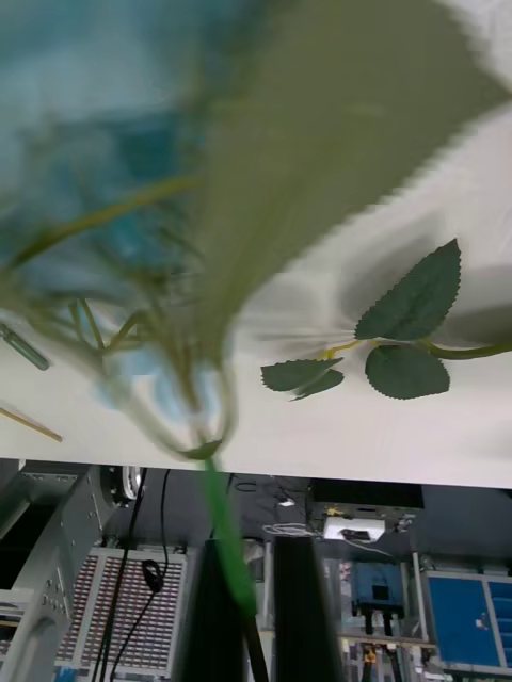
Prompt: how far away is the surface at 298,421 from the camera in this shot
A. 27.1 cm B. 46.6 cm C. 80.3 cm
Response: A

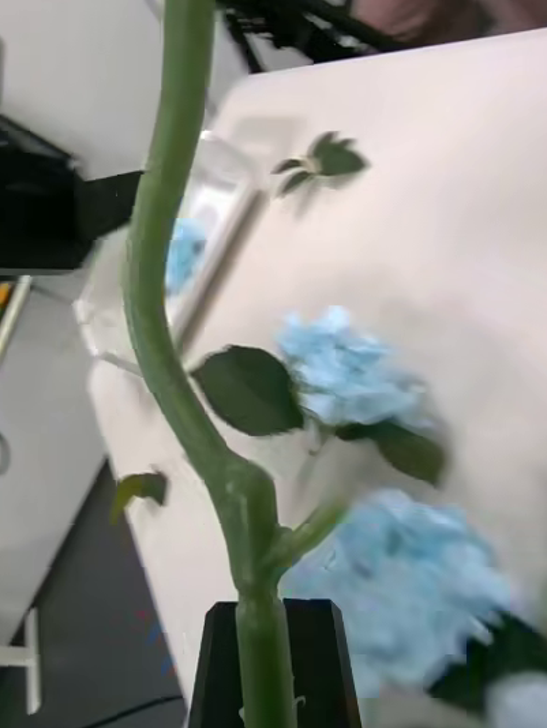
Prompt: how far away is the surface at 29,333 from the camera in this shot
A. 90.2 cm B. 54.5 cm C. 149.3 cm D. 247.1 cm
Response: D

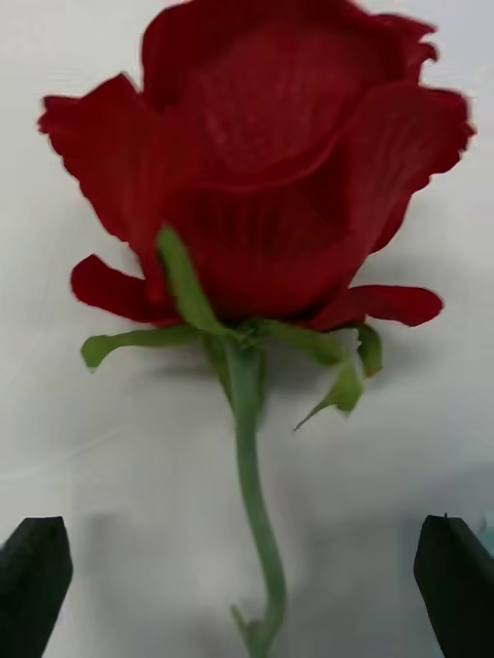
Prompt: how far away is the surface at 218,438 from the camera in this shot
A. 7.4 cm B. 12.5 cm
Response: B

